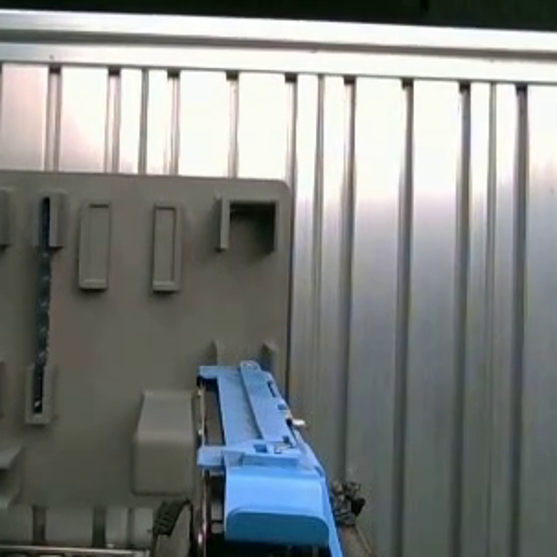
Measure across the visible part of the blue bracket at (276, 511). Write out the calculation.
Actual size ≈ 1.8 cm
Edge pixels: (224, 518), (330, 505)
Size in the image = √((330 − 224)² + (518 − 505)²) = 107 px
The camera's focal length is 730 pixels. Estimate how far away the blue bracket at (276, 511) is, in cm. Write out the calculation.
Depth = focal length × actual size / size in the image = 730 × 1.8 / 107 = 12.3 cm
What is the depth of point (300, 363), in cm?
48.6
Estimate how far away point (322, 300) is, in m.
0.487
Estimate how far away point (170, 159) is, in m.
0.486
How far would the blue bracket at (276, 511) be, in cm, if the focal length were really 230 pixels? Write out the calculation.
Depth = focal length × actual size / size in the image = 230 × 1.8 / 107 = 3.9 cm
